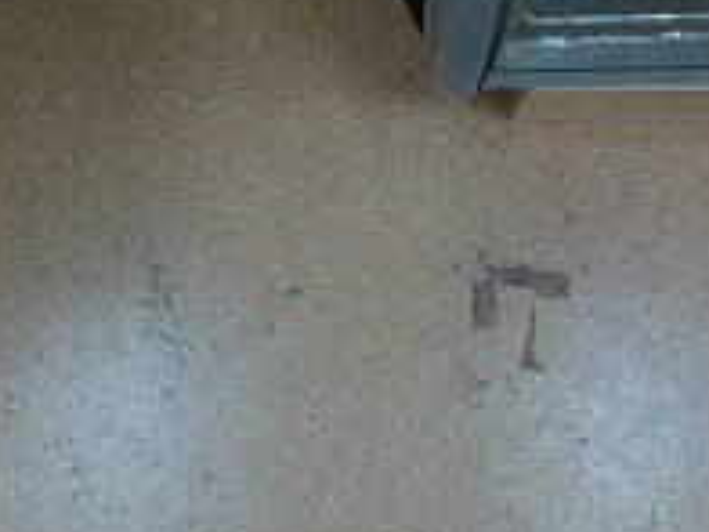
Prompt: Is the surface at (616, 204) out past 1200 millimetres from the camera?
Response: no

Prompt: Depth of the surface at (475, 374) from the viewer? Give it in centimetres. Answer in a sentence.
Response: Seen from the camera, the surface at (475, 374) lies at a depth of 51.4 centimetres.

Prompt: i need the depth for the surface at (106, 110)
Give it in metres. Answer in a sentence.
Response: Measured from the camera, the surface at (106, 110) is 0.524 metres away.

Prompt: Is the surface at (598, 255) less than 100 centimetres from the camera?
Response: yes

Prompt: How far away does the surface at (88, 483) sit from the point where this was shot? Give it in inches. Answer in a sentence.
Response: Looking through the camera, the surface at (88, 483) is about 20.1 inches away.

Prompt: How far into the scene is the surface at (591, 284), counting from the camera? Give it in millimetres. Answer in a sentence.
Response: In camera coordinates, the surface at (591, 284) has a depth of 518 millimetres.

